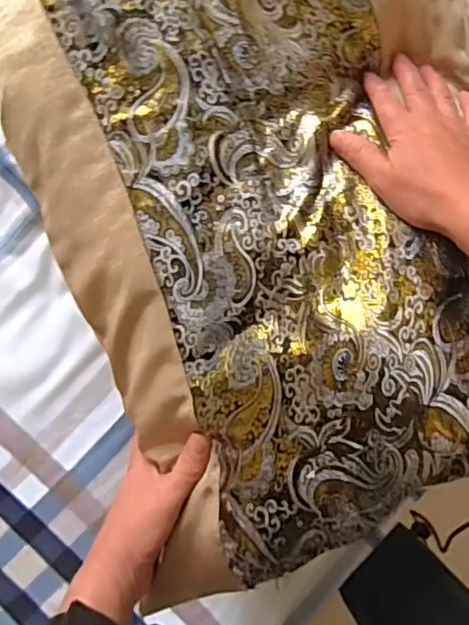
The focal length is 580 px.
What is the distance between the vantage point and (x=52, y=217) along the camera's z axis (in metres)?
0.503

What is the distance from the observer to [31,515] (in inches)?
28.21

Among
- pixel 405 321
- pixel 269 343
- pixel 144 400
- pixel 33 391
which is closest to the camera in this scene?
pixel 405 321

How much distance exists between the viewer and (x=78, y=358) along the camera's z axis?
0.711 m

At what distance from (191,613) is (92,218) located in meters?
0.474

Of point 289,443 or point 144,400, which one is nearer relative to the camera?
point 289,443

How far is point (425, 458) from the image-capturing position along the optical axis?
0.433m

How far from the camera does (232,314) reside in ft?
1.539

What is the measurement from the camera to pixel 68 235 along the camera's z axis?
498 mm

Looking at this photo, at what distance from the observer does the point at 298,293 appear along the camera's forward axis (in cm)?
44.9

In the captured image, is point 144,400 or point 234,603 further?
point 234,603

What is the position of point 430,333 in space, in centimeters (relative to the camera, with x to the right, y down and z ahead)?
(14.1, 1.5, 41.2)

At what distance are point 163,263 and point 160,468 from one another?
18.2 centimetres

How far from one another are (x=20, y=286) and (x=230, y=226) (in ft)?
1.115

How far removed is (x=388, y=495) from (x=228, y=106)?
323mm

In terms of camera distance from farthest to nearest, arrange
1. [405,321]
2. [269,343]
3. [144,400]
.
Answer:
[144,400] → [269,343] → [405,321]

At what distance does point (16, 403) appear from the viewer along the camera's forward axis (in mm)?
709

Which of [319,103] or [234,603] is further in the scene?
[234,603]

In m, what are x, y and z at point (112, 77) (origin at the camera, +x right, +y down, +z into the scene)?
(-0.097, -0.189, 0.454)

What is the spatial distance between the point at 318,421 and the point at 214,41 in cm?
30.2

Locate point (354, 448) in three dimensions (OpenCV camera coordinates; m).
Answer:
(0.089, 0.096, 0.437)

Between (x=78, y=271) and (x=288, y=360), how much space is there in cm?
19.4

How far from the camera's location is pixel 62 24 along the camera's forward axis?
45.1 centimetres
